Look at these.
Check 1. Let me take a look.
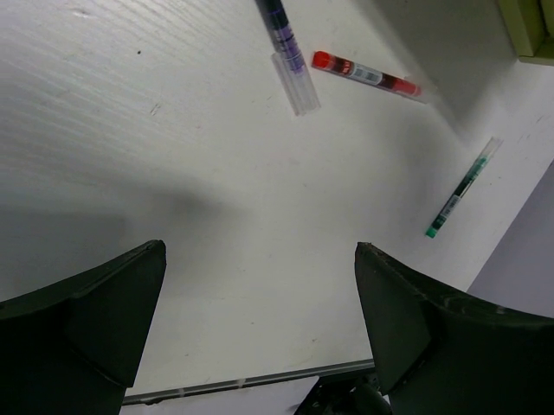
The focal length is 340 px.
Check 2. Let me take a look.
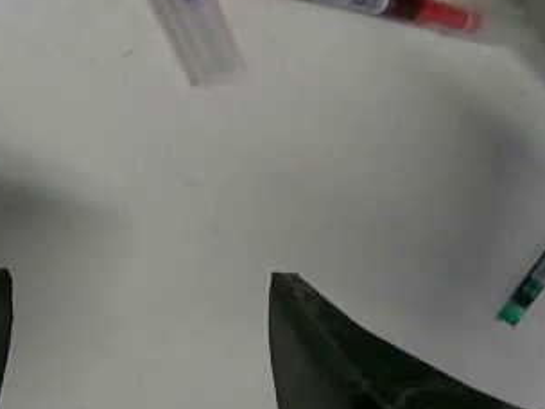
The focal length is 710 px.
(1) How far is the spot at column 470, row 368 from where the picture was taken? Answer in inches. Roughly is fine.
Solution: 17
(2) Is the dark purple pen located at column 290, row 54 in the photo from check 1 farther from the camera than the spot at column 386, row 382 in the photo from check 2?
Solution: yes
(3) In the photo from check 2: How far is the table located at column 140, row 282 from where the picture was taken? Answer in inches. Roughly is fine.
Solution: 9
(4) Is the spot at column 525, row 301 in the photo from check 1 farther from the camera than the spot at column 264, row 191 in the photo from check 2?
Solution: yes
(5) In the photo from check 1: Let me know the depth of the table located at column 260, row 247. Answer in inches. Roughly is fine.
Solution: 10
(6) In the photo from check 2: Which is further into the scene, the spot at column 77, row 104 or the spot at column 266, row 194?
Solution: spot at column 266, row 194
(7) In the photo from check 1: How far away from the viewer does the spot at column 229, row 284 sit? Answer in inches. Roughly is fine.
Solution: 10
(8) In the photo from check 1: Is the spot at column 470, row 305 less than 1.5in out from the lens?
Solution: no
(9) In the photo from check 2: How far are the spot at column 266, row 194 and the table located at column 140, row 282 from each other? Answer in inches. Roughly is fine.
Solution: 2
